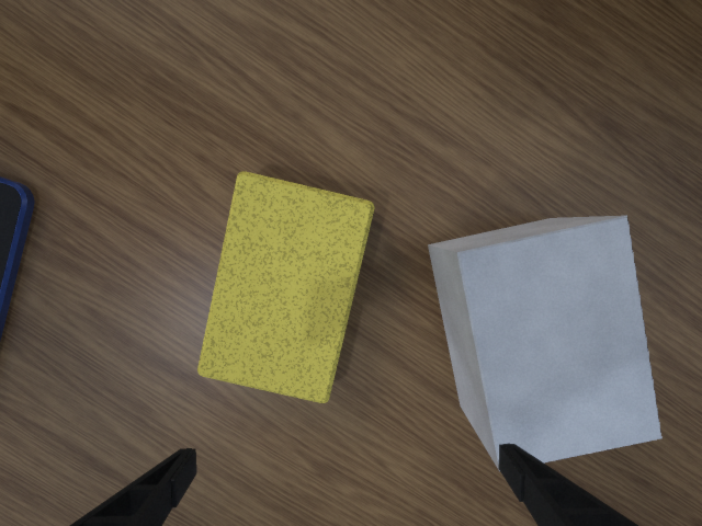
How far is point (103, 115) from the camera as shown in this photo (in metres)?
0.222

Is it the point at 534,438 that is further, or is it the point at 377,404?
the point at 377,404

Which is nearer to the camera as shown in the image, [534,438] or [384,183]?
[534,438]

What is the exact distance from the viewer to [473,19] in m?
0.217

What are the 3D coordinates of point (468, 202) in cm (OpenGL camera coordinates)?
(6.5, 3.4, -22.6)

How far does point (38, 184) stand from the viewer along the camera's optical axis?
0.225 metres

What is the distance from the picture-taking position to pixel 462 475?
24.1 centimetres

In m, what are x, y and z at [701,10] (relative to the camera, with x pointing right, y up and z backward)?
(0.186, 0.134, -0.216)

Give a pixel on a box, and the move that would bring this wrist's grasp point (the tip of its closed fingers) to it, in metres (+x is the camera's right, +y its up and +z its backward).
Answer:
(548, 336), offset (0.082, 0.032, -0.038)

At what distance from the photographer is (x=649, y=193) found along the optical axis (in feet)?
0.739

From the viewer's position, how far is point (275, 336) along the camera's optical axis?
207mm

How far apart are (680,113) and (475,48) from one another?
11.7cm

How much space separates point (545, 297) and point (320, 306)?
0.102 m

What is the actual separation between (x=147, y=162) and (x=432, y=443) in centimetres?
22.7

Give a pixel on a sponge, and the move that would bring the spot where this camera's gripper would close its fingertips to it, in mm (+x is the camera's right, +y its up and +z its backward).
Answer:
(284, 287), offset (-32, 49, -75)

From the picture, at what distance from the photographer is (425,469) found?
0.789ft

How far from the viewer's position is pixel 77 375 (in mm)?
235

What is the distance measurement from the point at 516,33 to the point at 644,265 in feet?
0.480

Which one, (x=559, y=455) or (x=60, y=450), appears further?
(x=60, y=450)
